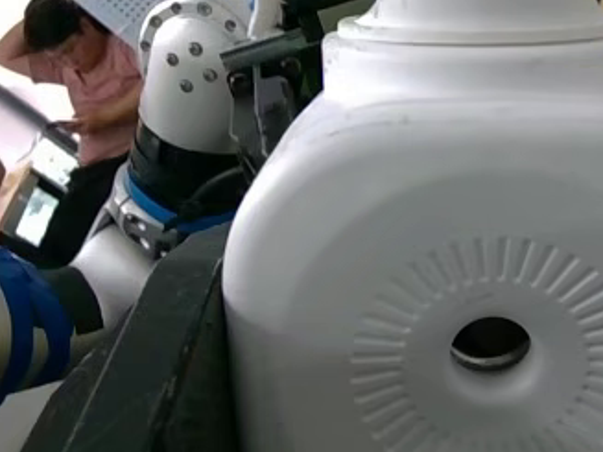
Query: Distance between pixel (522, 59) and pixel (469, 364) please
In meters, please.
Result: They're about 0.03 metres apart.
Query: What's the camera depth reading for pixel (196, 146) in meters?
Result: 0.32 metres or so.
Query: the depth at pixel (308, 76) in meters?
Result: 0.20 metres.
